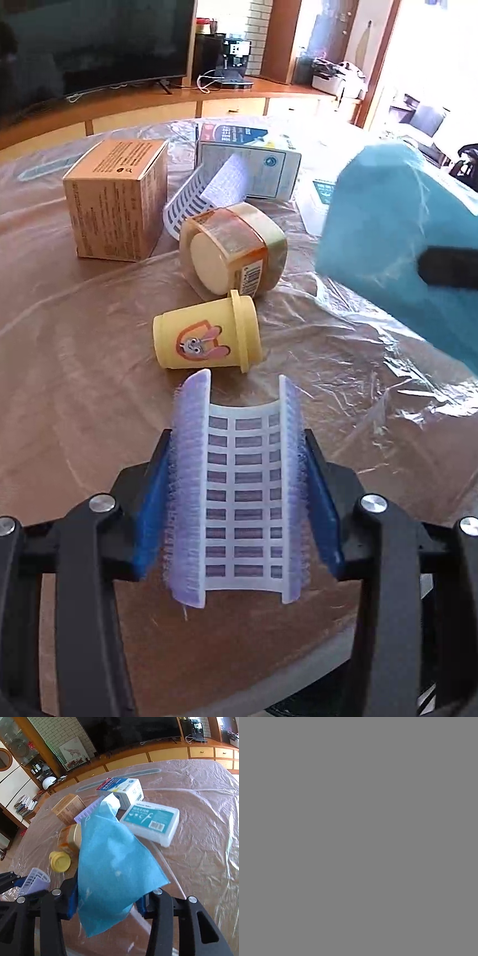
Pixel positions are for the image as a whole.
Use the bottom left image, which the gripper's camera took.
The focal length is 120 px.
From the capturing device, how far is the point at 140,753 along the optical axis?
1.243 meters

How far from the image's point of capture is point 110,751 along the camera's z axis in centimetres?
145.4

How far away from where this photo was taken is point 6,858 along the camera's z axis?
205.0 cm

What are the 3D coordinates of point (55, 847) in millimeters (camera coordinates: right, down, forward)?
(-138, 25, 239)

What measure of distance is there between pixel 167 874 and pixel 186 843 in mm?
51

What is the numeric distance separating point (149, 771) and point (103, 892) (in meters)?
0.310

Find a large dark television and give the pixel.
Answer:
(129, 723)

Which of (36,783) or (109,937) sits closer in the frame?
(109,937)

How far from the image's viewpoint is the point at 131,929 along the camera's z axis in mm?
110

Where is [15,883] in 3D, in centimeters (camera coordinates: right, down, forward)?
(-18.5, 8.5, 15.0)

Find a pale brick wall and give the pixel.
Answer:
(57, 731)

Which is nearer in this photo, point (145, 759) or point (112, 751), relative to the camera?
point (145, 759)

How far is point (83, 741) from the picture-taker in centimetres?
144.8

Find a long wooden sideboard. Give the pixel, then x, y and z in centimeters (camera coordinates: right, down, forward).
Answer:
[172,755], at (70.4, -102.1, 119.8)

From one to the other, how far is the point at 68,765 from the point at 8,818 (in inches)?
88.60

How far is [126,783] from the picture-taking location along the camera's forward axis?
0.668ft

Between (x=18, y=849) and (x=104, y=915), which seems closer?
(x=104, y=915)

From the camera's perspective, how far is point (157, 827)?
15.3cm

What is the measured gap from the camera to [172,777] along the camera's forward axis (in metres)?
0.242

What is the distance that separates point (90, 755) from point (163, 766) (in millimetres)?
1893
